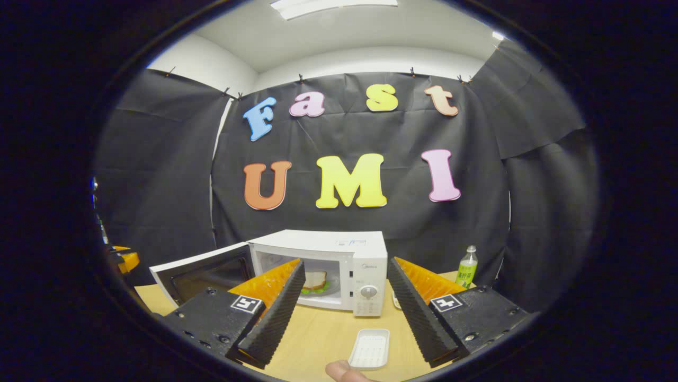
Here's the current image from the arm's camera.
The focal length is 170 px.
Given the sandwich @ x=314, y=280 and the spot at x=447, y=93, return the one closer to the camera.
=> The sandwich @ x=314, y=280 is in front.
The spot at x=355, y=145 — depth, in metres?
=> About 0.883m from the camera.
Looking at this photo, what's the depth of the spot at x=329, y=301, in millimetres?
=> I'd estimate 434mm.
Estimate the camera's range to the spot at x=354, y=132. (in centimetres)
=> Depth: 89.0cm.
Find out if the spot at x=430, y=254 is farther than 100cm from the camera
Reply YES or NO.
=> NO
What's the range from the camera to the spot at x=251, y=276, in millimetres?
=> Estimated at 426mm.
